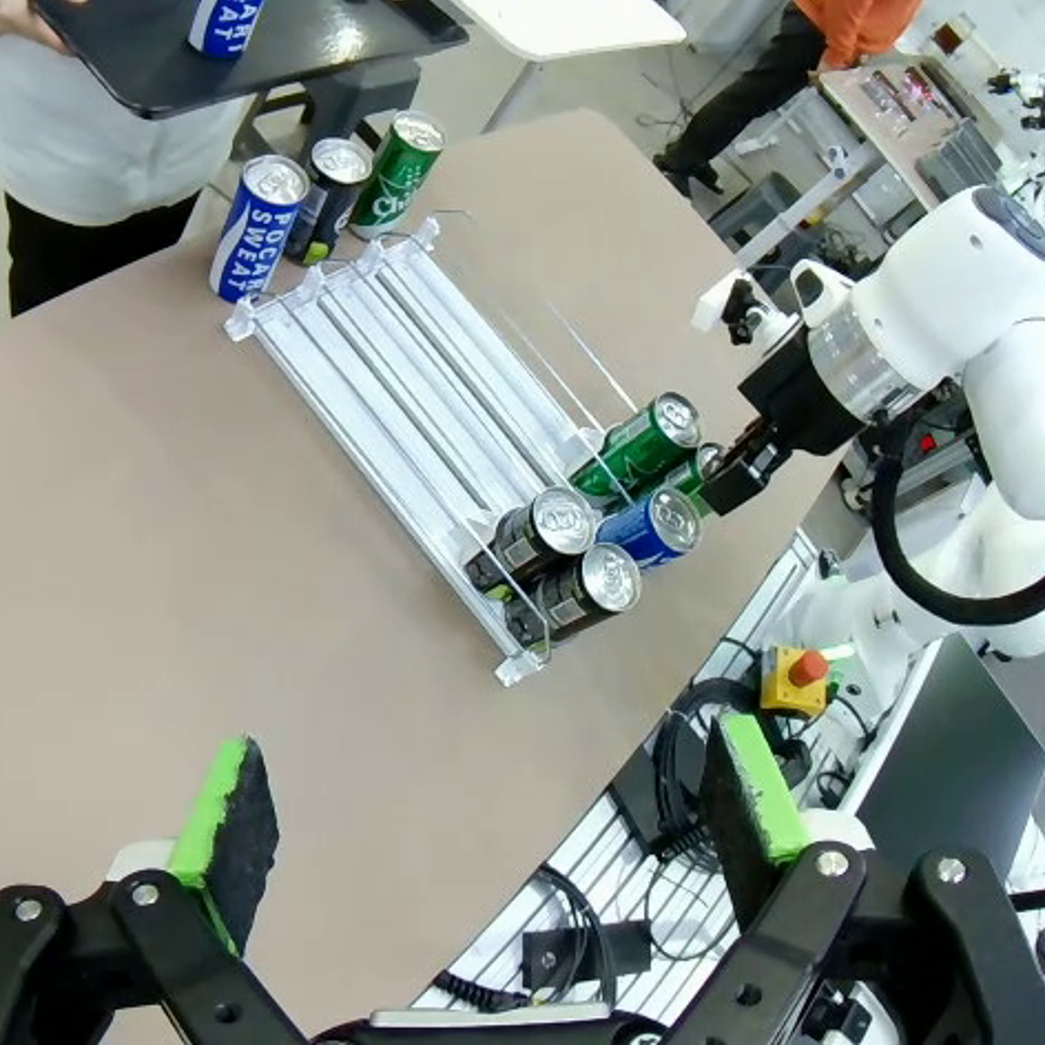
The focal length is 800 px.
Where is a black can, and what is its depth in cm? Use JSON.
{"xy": [543, 534], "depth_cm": 54.6}
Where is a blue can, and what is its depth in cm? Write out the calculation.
Location: (656, 530)
Edges: (634, 503), (667, 560)
Apparent size = √((667 − 634)² + (560 − 503)²) = 66 px
Actual size ≈ 5.0 cm
Distance from the camera = focal length × actual size ÷ apparent size = 800 × 5.0 ÷ 66 = 60.6 cm
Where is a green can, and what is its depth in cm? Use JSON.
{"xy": [660, 437], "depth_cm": 61.9}
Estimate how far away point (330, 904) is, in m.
0.517
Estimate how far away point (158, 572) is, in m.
0.552
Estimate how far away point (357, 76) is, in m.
1.573
